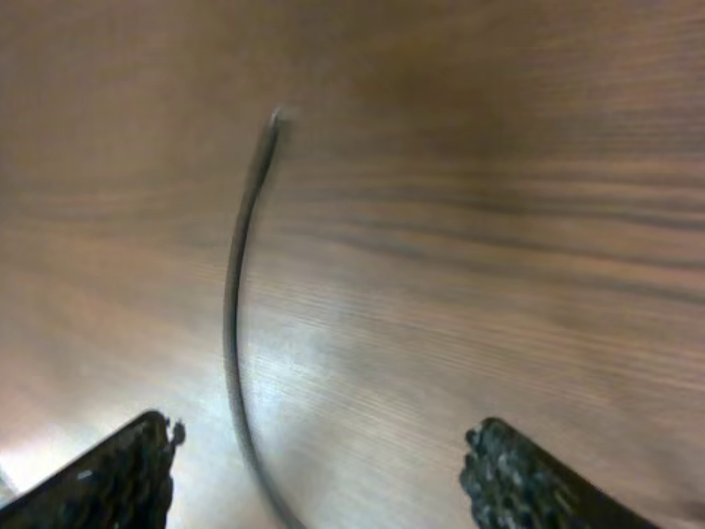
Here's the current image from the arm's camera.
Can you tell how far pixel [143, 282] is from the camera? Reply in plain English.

In camera coordinates, pixel [143, 282] has a depth of 31.4cm.

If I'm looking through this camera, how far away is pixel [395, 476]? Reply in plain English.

In this image, the depth of pixel [395, 476] is roughly 20.6cm.

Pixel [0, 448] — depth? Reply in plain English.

The range from the camera to pixel [0, 448] is 63.5cm.

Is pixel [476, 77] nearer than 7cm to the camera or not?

Nope

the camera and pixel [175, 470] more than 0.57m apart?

Nope

